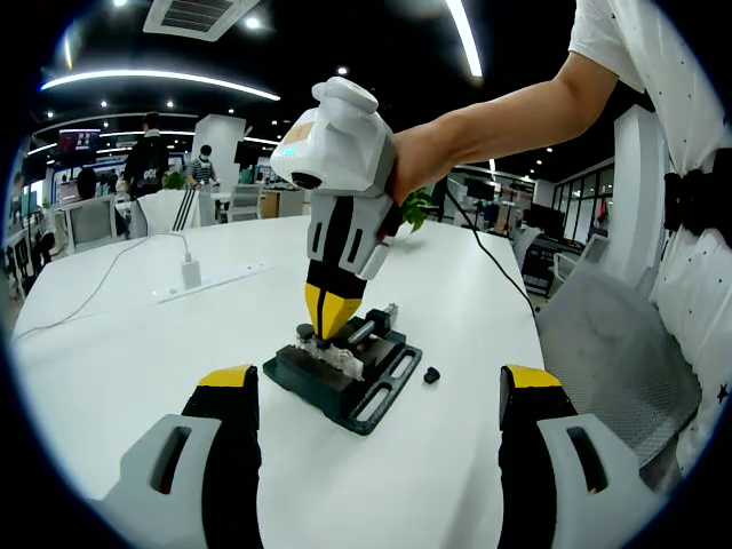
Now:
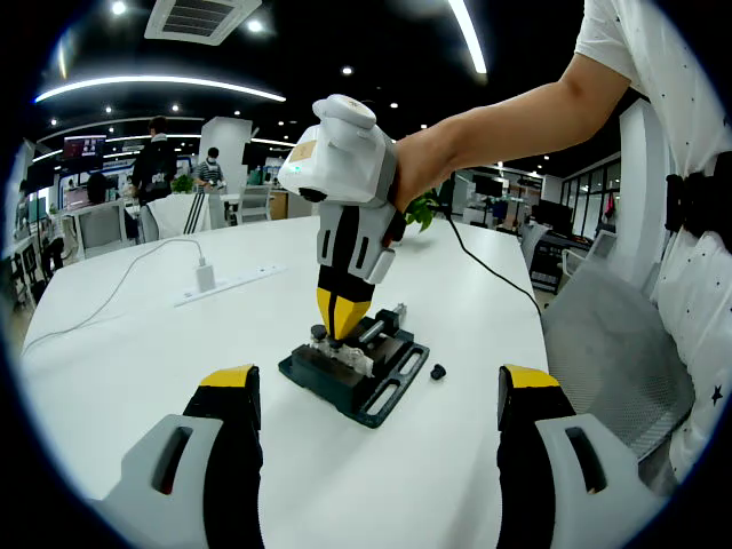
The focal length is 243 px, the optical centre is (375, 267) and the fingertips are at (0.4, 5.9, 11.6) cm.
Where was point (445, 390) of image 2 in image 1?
[439, 394]
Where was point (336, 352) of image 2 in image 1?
[324, 354]
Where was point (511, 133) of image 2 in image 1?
[510, 127]
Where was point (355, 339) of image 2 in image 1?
[343, 339]
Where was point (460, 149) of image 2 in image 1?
[459, 143]
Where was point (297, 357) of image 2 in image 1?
[283, 358]
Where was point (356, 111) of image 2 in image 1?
[358, 92]
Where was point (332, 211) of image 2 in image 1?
[325, 202]
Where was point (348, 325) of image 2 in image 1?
[337, 323]
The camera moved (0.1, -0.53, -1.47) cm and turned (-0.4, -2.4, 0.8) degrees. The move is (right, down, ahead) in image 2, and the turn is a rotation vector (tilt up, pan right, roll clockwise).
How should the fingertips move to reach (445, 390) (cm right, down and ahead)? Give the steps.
In image 1: (439, 394)
Lens distortion: too large to triangulate
Depth by eye ≈ 24.8 cm
Right of the camera ≈ 8.2 cm
Down from the camera ≈ 14.3 cm
From the fingertips = (right, down, depth) - fingertips = (8.2, 14.3, 24.8) - (0.4, 5.9, 11.6) = (7.8, 8.4, 13.2) cm
Would closing now pinch that exact spot? no
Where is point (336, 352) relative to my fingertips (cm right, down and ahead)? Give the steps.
In image 1: (324, 354)
Lens distortion: small
Corrected for the turn = (324, 354) rotated by (0.4, 2.4, -0.8) degrees = (336, 352)
Shift in x = 336 - 336 = 0 px, too small to triangulate
Depth by eye ≈ 23.0 cm
Right of the camera ≈ -3.8 cm
Down from the camera ≈ 8.5 cm
From the fingertips = (right, down, depth) - fingertips = (-3.8, 8.5, 23.0) - (0.4, 5.9, 11.6) = (-4.2, 2.6, 11.4) cm
Would closing now pinch that exact spot? no
